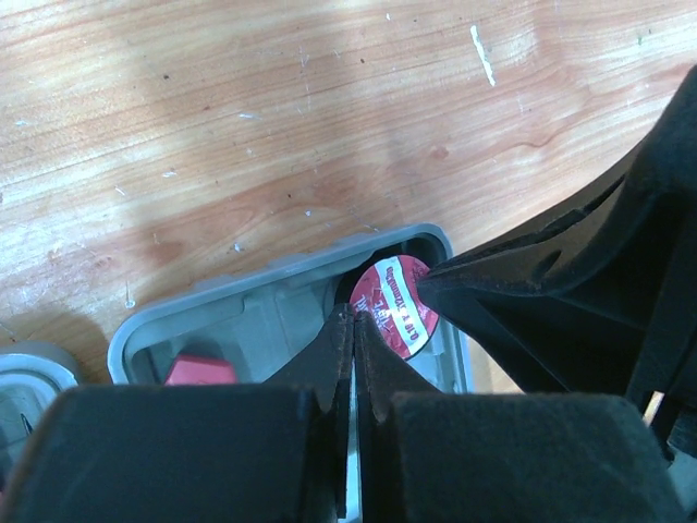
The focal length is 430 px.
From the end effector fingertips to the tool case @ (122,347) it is 0.072 m.
